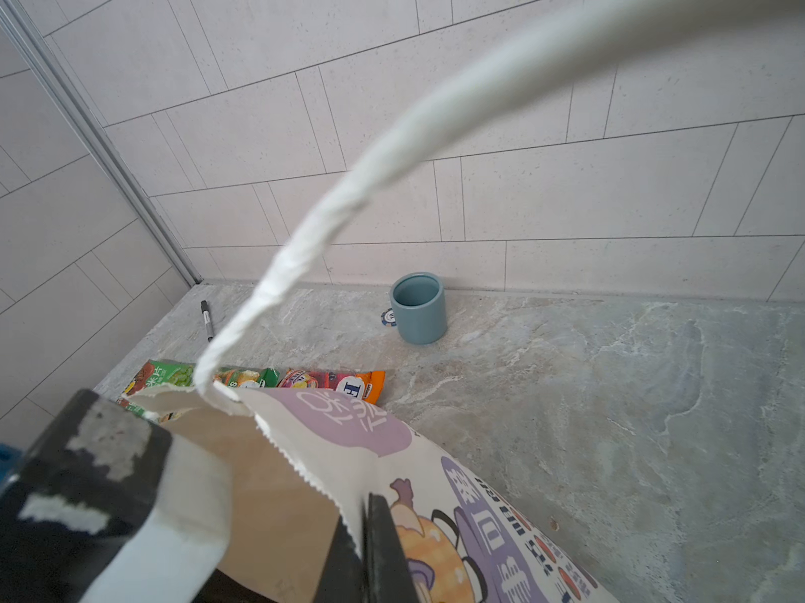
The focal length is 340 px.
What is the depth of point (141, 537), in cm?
6.9
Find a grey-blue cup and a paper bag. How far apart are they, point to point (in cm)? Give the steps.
Grey-blue cup: at (414, 312), depth ≈ 46.1 cm
Paper bag: at (300, 468), depth ≈ 8.1 cm
Difference across the image ≈ 9.5 cm
Depth difference = 46.1 - 8.1 = 38.0 cm
Distance = sqrt(difference across the image^2 + depth difference^2) = sqrt(9.5^2 + 38.0^2) = 39.2 cm
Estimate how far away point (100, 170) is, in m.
0.681
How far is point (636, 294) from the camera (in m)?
0.489
